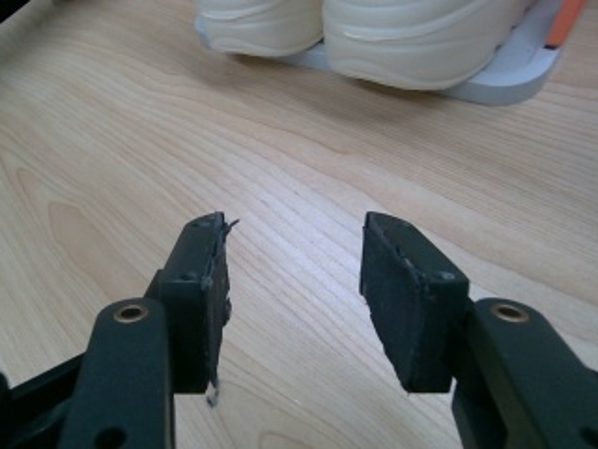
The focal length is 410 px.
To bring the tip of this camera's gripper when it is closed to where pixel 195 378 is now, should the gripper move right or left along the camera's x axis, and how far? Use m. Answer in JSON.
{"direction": "left", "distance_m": 0.018}

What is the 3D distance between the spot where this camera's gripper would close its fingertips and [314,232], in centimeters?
8.7

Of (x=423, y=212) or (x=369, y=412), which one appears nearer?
(x=369, y=412)

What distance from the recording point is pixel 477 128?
0.209 m

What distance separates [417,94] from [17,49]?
403 millimetres

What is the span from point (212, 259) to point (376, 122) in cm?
16.8

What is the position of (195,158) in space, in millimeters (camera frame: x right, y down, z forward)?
(-64, -41, 246)

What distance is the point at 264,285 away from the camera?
0.626 ft

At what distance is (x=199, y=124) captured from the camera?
0.261 meters

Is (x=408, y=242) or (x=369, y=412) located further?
(x=369, y=412)

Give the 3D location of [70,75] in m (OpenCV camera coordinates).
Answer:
(-0.199, -0.130, 0.336)

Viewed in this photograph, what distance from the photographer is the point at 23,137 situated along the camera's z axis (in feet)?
1.001

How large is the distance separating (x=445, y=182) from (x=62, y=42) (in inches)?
14.92

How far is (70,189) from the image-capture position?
0.849 feet

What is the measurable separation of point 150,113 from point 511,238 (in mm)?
235

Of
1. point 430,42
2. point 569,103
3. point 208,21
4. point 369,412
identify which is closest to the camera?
point 369,412

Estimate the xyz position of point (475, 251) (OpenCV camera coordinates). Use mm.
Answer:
(73, 11, 177)

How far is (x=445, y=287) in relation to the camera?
7.3cm

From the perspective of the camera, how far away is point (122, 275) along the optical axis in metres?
0.212

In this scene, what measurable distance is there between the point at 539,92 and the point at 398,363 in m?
0.187

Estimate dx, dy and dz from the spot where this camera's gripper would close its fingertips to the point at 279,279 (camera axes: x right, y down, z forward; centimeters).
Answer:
(-0.8, 1.9, 7.8)

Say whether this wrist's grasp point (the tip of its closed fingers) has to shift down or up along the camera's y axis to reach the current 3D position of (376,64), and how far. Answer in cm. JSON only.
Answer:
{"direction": "up", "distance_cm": 8.2}

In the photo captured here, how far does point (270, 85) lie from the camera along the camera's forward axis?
0.264 m

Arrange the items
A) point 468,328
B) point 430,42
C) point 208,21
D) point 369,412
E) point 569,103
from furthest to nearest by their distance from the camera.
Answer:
point 208,21
point 569,103
point 430,42
point 369,412
point 468,328

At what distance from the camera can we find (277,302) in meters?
0.185

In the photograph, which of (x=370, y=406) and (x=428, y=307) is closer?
(x=428, y=307)

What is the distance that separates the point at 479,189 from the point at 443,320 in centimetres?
13.4
